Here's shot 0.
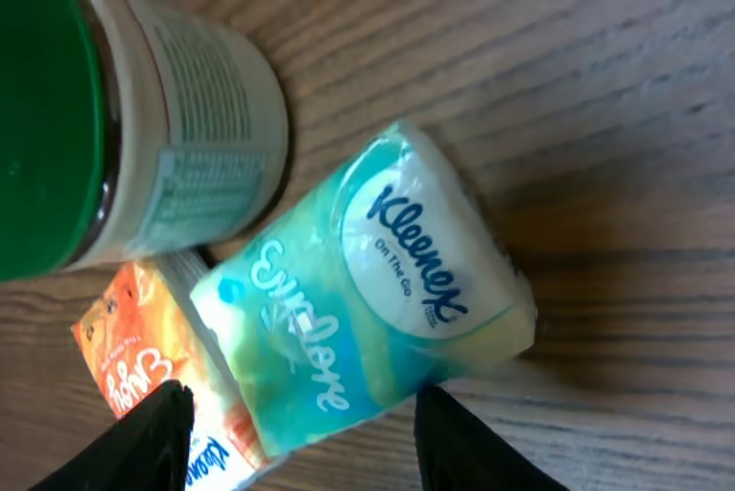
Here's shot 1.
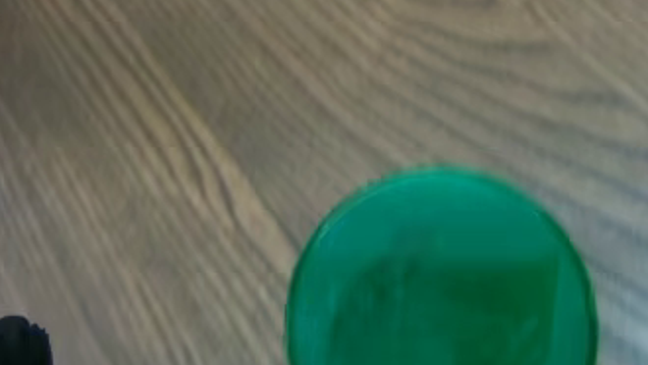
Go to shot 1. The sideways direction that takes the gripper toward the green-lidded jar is right.
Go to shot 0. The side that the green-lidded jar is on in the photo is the left.
